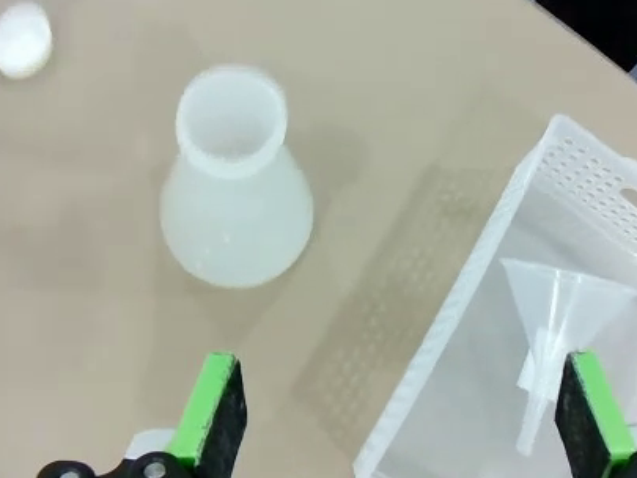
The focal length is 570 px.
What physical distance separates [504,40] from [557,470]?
0.363 metres

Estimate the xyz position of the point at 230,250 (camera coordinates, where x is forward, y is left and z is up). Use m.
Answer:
(0.345, 0.054, -0.007)

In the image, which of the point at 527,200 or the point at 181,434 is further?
the point at 527,200

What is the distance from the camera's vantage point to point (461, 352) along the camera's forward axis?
0.399 m

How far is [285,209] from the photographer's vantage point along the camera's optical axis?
329 millimetres

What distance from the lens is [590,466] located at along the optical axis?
0.101m

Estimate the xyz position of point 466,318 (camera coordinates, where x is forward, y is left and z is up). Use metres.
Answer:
(0.406, -0.108, -0.059)

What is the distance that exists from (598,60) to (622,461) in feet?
1.565

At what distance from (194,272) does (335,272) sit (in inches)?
3.89

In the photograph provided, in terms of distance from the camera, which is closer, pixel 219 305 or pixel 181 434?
pixel 181 434

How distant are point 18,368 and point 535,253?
0.398m

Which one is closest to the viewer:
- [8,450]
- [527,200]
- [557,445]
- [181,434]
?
[181,434]

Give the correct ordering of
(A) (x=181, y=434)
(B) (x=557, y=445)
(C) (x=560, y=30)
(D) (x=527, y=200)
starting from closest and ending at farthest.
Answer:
1. (A) (x=181, y=434)
2. (B) (x=557, y=445)
3. (D) (x=527, y=200)
4. (C) (x=560, y=30)

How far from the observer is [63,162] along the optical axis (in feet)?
1.287

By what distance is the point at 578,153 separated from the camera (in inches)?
14.87

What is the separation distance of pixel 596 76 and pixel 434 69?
0.533ft

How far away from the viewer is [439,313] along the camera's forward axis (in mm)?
375

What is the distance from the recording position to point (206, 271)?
0.373 metres

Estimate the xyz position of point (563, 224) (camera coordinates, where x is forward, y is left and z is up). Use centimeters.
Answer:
(43.1, -19.8, 1.1)

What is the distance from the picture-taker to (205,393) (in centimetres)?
12.2

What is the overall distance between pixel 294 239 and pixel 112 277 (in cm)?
13.3

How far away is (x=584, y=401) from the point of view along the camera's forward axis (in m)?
0.111

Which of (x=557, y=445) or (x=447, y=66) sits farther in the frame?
(x=447, y=66)
